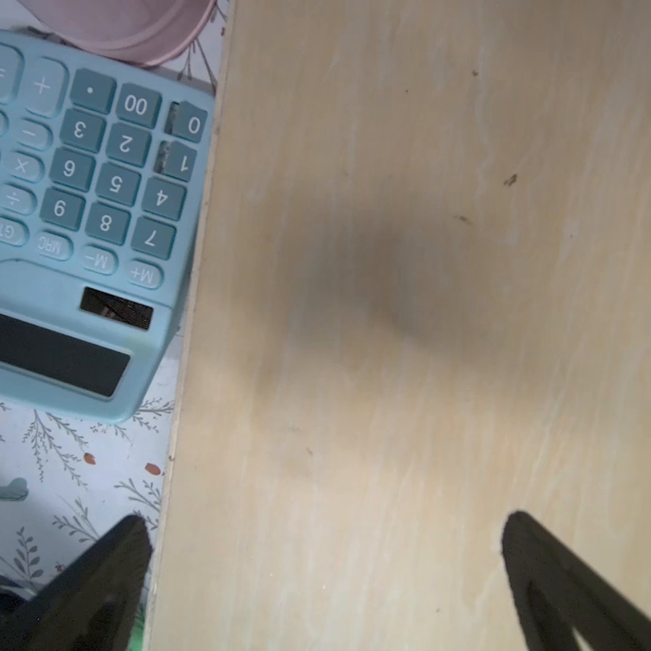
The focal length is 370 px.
**Question:** Are the gripper fingertips closer than 3 inches to the light blue calculator near x=49, y=225?
**Answer:** No

